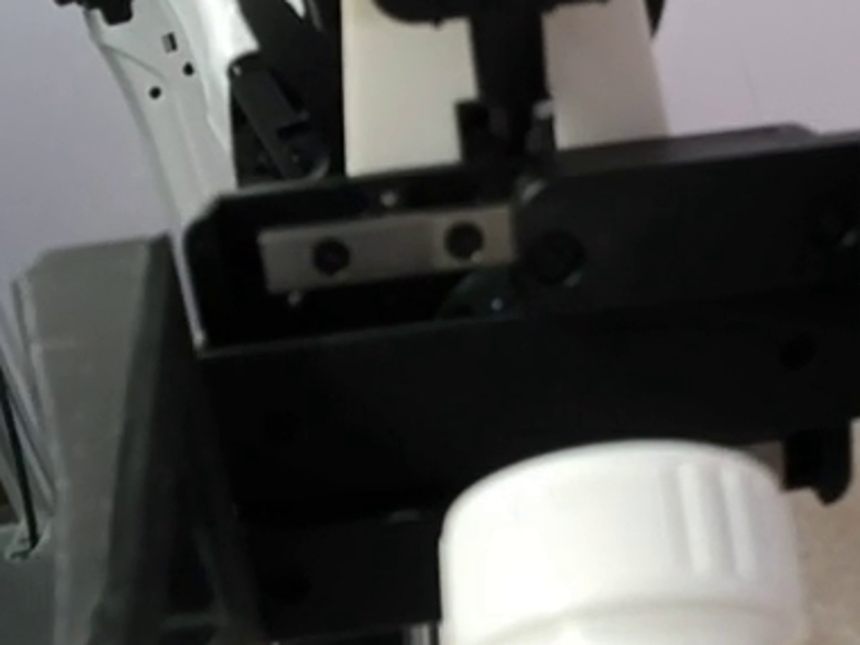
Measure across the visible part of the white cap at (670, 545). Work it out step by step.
Physical span: about 2.7 cm
Endpoints: (443, 558), (793, 539)
Span in pixels = sqrt((793 - 443)^2 + (558 - 539)^2) = 351 px
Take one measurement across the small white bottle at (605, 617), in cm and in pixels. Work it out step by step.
Physical span: about 2.7 cm
Endpoints: (446, 617), (802, 617)
Span in pixels = 802 - 446 = 356 px
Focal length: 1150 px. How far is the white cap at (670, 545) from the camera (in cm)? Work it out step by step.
Depth = focal length * physical span / span in pixels = 1150 * 2.7 / 351 = 8.8 cm
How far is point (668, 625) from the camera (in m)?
0.08
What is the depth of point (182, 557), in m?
0.14
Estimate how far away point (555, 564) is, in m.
0.08
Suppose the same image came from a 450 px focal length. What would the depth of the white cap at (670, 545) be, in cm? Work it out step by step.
Depth = focal length * physical span / span in pixels = 450 * 2.7 / 351 = 3.5 cm
